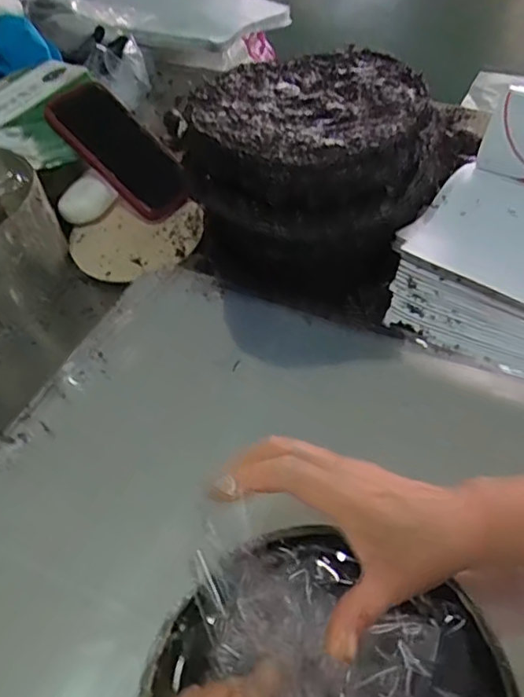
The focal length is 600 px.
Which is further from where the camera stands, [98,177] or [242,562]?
[98,177]

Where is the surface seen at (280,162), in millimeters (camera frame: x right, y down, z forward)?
(14, -141, 453)

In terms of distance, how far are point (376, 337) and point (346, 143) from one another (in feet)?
0.519

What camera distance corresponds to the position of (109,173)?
0.636 m

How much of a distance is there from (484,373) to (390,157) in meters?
0.185

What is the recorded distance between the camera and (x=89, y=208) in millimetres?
658

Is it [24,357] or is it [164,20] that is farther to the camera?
[164,20]

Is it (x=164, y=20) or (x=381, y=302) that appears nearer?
(x=381, y=302)

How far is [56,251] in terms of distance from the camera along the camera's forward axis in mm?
610

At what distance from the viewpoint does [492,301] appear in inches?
18.69

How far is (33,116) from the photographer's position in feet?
2.152

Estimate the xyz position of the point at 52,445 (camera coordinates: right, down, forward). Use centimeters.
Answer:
(-16.2, 7.6, 46.6)

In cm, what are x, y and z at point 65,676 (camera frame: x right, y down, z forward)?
(-11.8, 19.7, 36.1)

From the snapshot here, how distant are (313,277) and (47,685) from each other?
0.362 meters

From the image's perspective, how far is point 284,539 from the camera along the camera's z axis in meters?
0.349

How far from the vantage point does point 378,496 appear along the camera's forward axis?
0.906ft

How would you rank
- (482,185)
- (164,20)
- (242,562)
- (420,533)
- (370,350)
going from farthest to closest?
(164,20), (482,185), (370,350), (242,562), (420,533)

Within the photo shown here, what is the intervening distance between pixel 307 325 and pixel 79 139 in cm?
33.1

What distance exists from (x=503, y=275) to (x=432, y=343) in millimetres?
128

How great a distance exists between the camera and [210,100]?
0.532 metres

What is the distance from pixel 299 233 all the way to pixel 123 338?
180 mm

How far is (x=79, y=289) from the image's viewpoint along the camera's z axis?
2.016 ft

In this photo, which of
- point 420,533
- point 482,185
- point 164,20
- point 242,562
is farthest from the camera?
point 164,20
